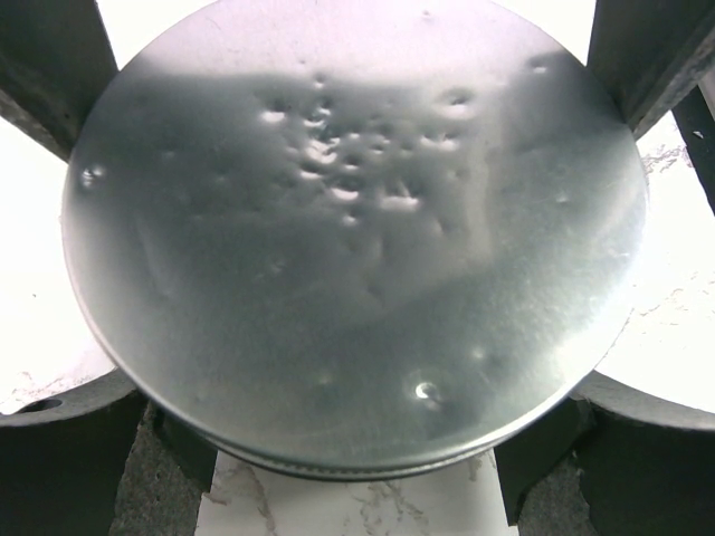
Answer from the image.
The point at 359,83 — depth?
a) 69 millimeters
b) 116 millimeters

a

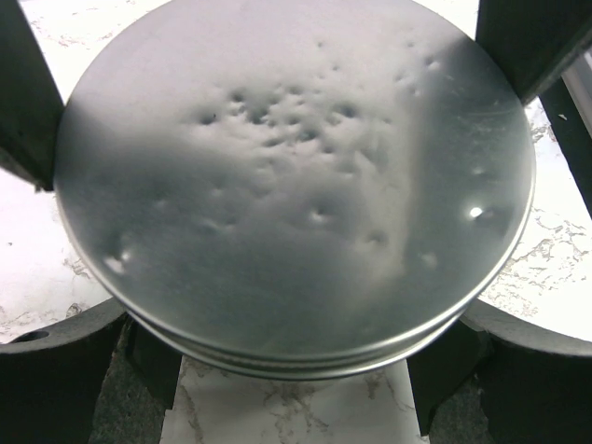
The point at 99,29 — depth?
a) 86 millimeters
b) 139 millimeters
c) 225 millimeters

c

